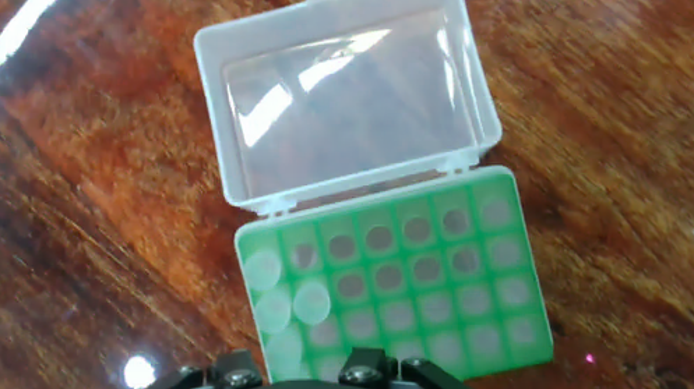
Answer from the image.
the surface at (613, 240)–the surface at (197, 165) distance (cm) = 26.8
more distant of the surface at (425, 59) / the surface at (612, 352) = surface at (612, 352)
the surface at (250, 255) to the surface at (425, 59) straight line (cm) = 15.0
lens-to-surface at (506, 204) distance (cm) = 27.2
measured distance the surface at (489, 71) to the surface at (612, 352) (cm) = 19.4
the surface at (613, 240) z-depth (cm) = 40.9
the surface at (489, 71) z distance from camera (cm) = 40.0
